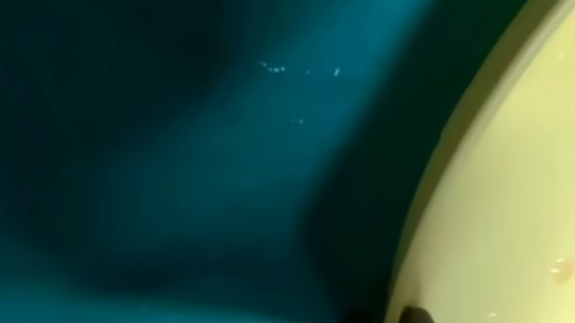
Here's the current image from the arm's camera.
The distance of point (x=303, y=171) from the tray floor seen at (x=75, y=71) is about 3.2 cm.
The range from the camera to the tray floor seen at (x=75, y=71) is 7.7 cm.
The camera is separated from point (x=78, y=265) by 9.0 cm.
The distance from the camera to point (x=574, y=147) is 8.3 cm.
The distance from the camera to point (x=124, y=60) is 7.6 cm.
